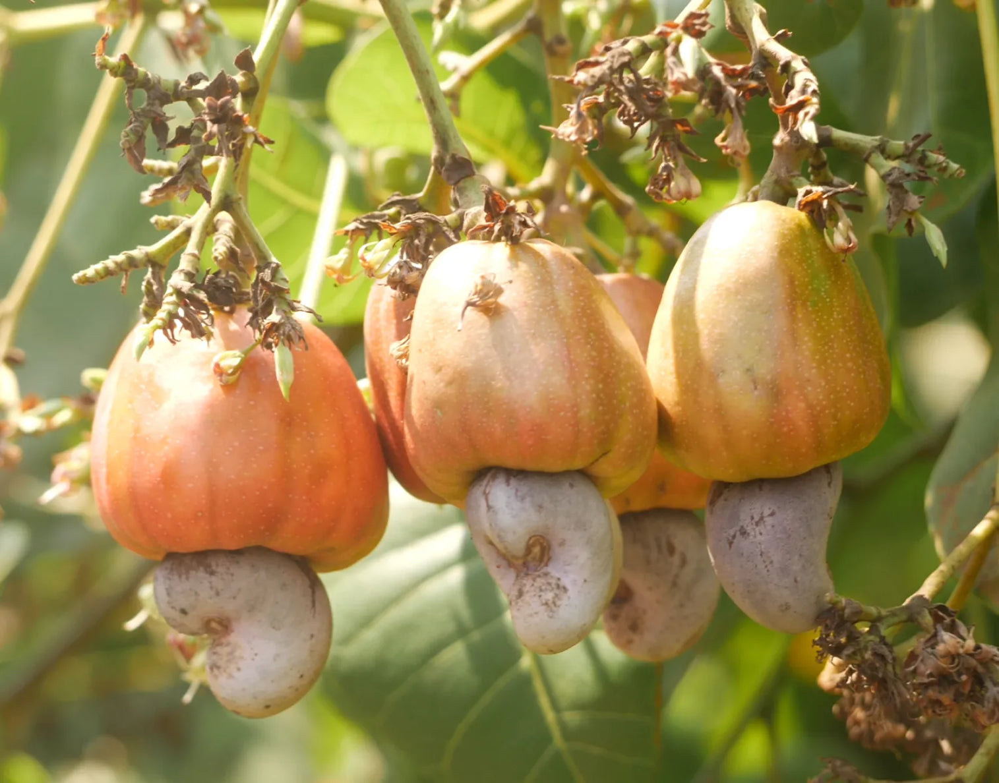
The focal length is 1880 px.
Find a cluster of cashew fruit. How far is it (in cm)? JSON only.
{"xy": [512, 447], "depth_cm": 37.4}
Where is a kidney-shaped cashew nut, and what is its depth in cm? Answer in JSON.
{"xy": [545, 551], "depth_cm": 37.9}
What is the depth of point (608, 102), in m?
0.373
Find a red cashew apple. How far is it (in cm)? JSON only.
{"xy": [391, 379], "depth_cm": 40.9}
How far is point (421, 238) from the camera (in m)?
0.394
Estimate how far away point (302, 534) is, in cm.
40.3
